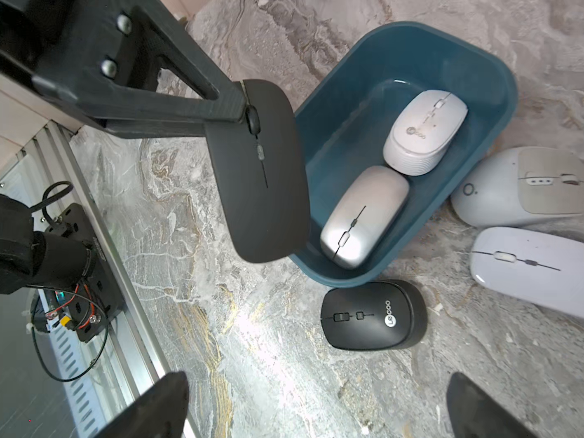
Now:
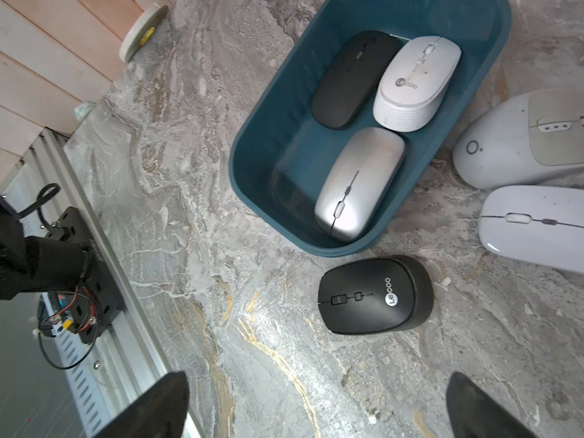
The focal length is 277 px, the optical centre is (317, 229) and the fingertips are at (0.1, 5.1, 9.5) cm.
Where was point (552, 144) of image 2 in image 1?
[537, 195]
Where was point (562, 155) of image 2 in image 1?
[545, 206]
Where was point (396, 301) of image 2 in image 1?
[394, 322]
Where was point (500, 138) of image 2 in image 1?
[493, 184]
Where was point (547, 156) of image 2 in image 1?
[532, 205]
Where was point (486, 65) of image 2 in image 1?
[495, 132]
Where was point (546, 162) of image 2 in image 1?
[531, 210]
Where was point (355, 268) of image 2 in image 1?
[358, 289]
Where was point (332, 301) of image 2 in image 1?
[335, 318]
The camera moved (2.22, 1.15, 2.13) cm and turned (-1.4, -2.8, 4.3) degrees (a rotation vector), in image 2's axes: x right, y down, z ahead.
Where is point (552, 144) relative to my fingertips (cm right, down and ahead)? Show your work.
In image 1: (537, 195)
Lens distortion: small, but non-square pixels can throw off triangulation
Depth ≈ 20.4 cm
Right of the camera ≈ 17.4 cm
Down from the camera ≈ -5.8 cm
Offset = (right, down, depth) - fingertips = (17.4, -5.8, 20.4) - (0.1, 5.1, 9.5) = (17.3, -10.9, 10.9) cm
Between the fingers? no
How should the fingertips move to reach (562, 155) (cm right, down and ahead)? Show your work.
In image 1: (545, 206)
Lens distortion: small, but non-square pixels can throw off triangulation
Depth ≈ 20.4 cm
Right of the camera ≈ 18.1 cm
Down from the camera ≈ -5.0 cm
Offset = (right, down, depth) - fingertips = (18.1, -5.0, 20.4) - (0.1, 5.1, 9.5) = (18.0, -10.1, 10.9) cm
Between the fingers? no
